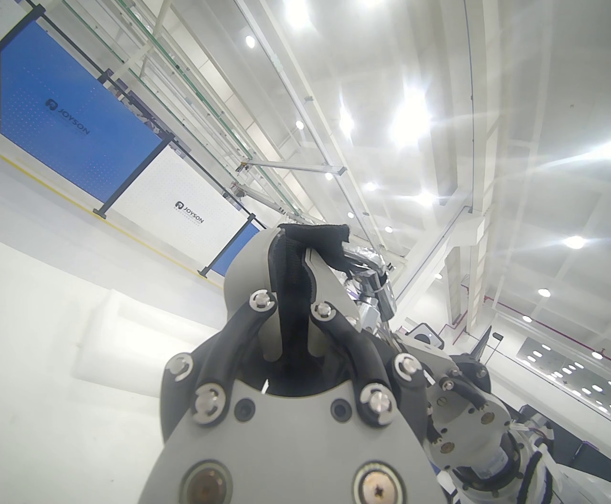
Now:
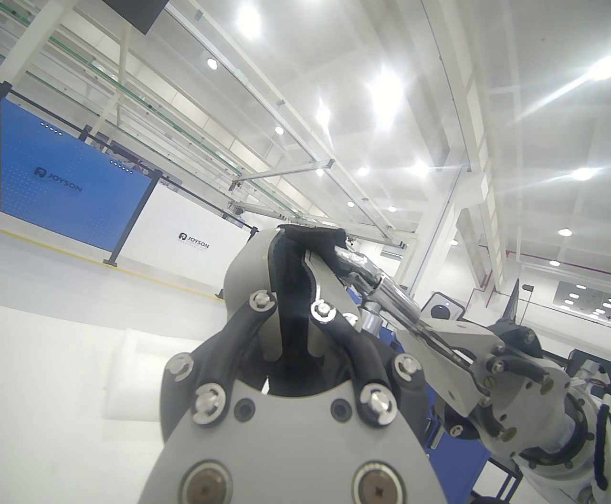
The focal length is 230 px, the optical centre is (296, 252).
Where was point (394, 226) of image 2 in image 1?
[387, 246]
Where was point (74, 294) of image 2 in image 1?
[56, 237]
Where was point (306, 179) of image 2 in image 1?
[314, 180]
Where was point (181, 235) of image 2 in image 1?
[178, 203]
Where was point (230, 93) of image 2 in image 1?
[261, 75]
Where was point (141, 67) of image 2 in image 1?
[178, 25]
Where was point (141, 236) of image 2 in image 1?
[137, 194]
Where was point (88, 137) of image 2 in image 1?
[107, 81]
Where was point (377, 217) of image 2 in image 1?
[373, 234]
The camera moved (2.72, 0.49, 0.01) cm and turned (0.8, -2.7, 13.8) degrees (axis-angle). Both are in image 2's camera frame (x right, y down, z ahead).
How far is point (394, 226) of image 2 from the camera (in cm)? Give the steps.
Same point in image 1: (387, 246)
Lens distortion: small
With the camera's turn undone = (387, 246) rotated by (-0.8, 2.7, -13.8) degrees = (396, 226)
Parallax in x = 396 − 394 = 2 px, too small to triangulate
Depth by eye ≈ 646.5 cm
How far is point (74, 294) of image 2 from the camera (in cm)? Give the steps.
Same point in image 1: (56, 237)
Lens distortion: too large to triangulate
Depth by eye ≈ 165.1 cm
